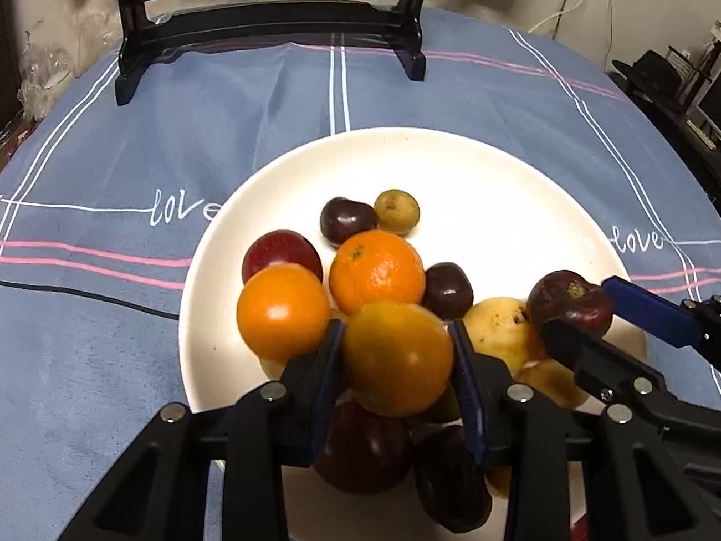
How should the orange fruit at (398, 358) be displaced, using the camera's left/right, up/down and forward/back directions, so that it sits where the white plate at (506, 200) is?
0.077 m right, 0.061 m up and 0.137 m forward

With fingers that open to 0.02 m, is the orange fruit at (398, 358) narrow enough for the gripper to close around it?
No

